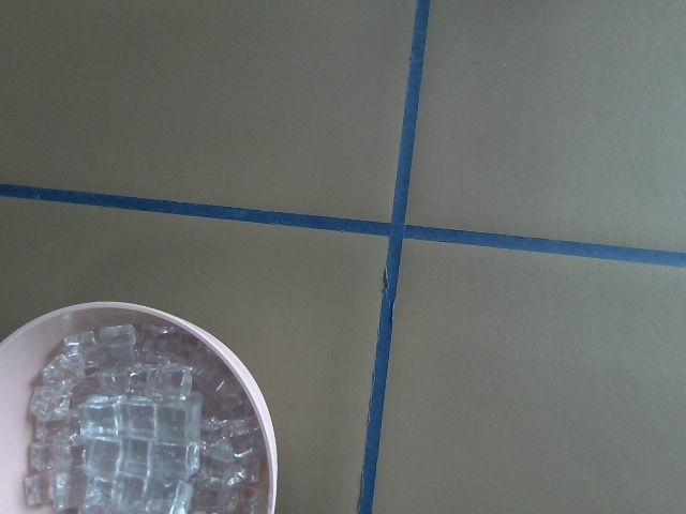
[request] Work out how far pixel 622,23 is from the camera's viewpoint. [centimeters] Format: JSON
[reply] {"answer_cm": 36.7}
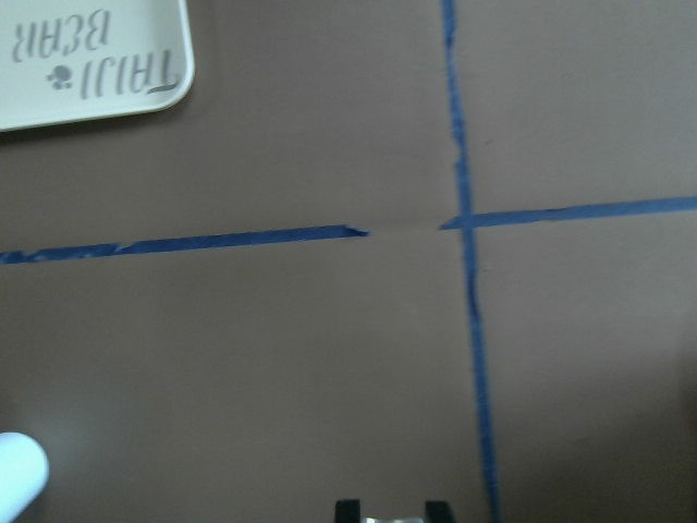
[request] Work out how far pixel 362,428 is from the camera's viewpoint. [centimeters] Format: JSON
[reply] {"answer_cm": 38.6}
